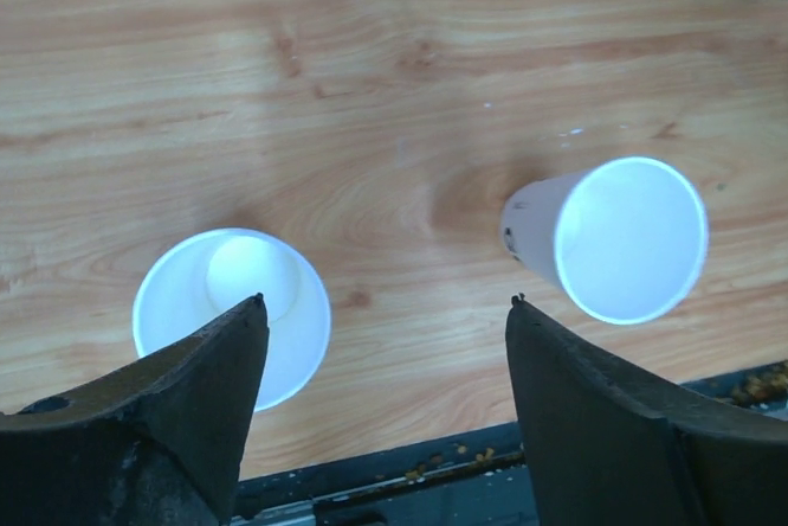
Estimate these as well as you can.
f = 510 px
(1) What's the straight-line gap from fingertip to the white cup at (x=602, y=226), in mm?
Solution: I estimate 244 millimetres.
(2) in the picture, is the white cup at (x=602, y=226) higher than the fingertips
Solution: Yes.
